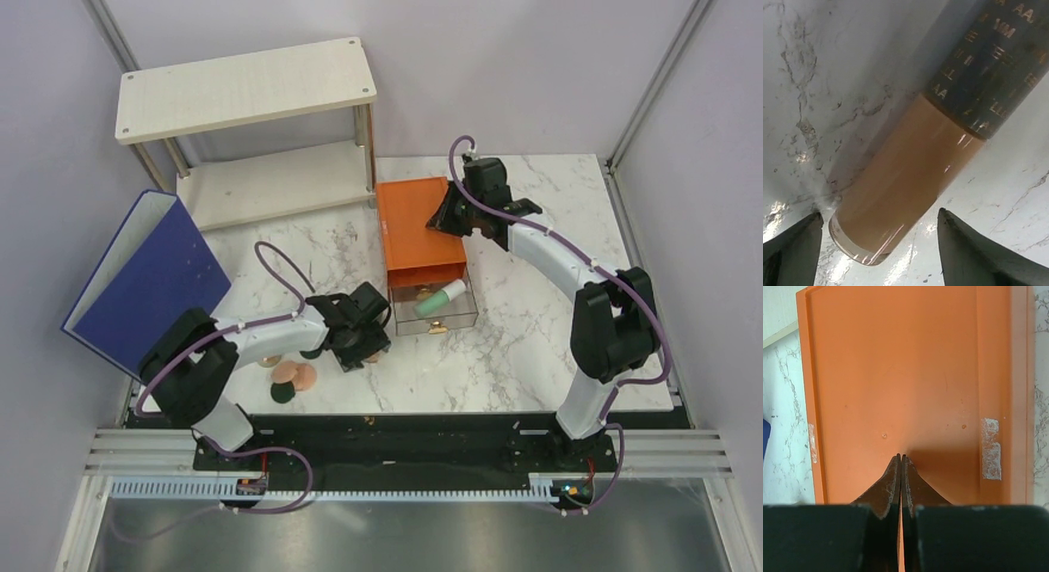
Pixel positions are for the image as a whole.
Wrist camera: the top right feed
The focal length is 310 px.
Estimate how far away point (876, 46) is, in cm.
10.8
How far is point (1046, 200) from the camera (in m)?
0.194
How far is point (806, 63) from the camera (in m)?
0.105
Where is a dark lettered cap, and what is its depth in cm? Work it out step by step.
Position in the image: (1002, 57)
Edge pixels: (972, 24), (1038, 80)
Apparent span = √((1038 - 972)² + (80 - 24)²) = 87 px
True span ≈ 3.2 cm
Distance = focal length · true span / apparent span = 310 · 3.2 / 87 = 11.4 cm
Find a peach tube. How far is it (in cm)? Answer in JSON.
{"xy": [899, 176], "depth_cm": 12.1}
